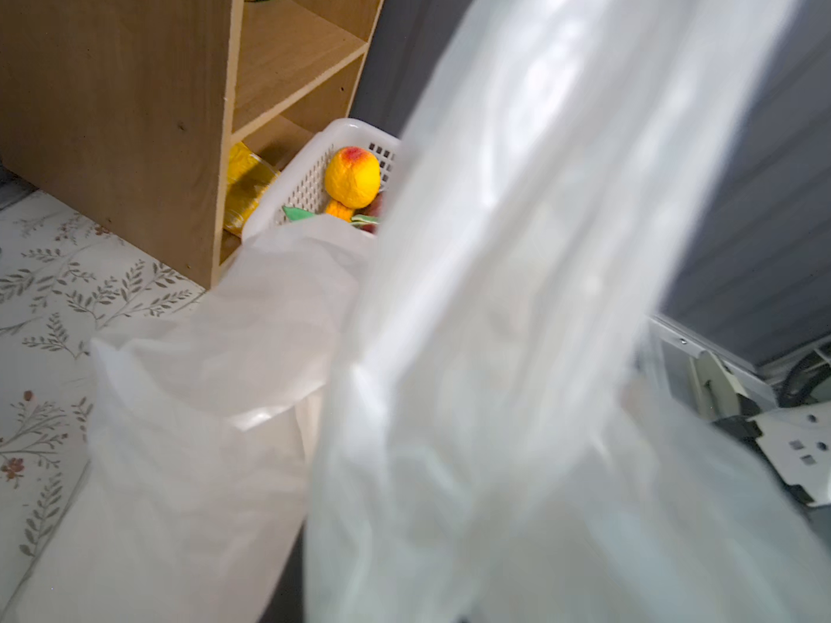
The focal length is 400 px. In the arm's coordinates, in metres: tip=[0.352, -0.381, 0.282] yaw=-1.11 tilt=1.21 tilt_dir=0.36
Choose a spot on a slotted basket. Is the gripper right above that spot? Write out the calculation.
Slotted basket: at (294, 190)
Where the gripper would land: (256, 602)
Gap right in the picture ≈ -0.021 m, ignoring height (the point only appears right of the landing spot because of the viewpoint)
Gap up in the picture ≈ 0.309 m
Picture right, in the arm's axes = (cos(yaw), sin(yaw)) = (cos(-1.11), sin(-1.11)) = (0.445, -0.896)
Picture up, in the arm's axes = (-sin(yaw), cos(yaw)) = (0.896, 0.445)
Move = gap right × picture right + gap up × picture up = -0.021 × (0.445, -0.896) + 0.309 × (0.896, 0.445) = (0.268, 0.156) m
Target = tip + move = (0.352, -0.381) + (0.268, 0.156) = (0.620, -0.225) m
Distance to move = √(0.268² + 0.156²) = 0.310 m
Lined up (within 0.02 m)? 0.310 ≥ 0.02, so no
